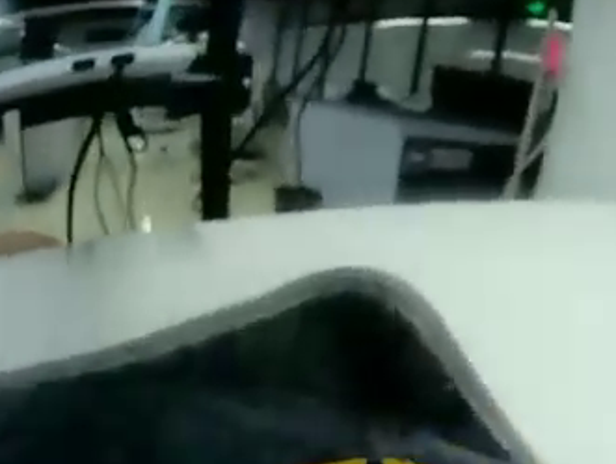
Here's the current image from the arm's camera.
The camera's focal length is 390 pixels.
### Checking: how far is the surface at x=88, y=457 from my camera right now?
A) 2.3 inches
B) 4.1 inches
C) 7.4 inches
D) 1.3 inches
B)

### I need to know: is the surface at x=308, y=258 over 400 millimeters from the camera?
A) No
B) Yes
A)

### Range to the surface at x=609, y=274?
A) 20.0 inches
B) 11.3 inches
B)

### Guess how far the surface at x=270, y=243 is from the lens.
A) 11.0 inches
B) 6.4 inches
A)

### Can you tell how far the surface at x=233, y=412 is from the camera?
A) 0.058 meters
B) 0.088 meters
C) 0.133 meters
C)

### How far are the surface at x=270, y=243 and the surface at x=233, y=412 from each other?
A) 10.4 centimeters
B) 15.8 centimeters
B)

